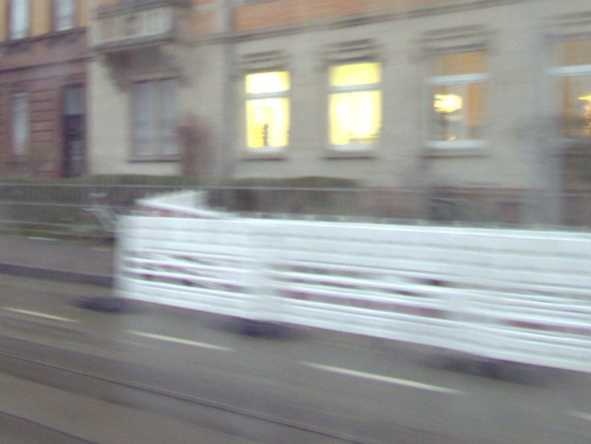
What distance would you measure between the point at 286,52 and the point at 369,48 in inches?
87.9

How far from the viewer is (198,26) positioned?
2035 centimetres

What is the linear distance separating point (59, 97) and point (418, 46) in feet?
39.7

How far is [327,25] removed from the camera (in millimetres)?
18449

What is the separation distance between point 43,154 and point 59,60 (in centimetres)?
485

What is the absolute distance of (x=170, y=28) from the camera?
19.8 m

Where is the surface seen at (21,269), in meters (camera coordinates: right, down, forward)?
(-4.48, 0.79, 11.89)

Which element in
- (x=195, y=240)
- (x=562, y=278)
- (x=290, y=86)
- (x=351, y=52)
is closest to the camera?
(x=562, y=278)

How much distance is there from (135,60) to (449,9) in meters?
9.21

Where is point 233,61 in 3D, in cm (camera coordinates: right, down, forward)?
(-165, -417, 1996)

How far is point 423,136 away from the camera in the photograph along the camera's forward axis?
17.5 metres

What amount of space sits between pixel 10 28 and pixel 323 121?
12.9 meters

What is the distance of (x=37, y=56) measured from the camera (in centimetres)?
2401

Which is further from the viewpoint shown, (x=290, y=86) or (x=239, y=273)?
(x=290, y=86)

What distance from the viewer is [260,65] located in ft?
64.5

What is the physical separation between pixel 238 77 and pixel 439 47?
526 centimetres

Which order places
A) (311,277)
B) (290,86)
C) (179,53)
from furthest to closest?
(290,86) > (179,53) > (311,277)

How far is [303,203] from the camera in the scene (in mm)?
15282

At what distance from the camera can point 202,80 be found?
20350mm

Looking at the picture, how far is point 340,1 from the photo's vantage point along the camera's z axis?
60.0 ft

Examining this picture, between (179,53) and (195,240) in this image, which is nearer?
(195,240)

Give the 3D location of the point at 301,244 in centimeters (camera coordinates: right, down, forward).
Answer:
(4, 21, 734)

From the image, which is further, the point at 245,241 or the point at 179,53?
the point at 179,53
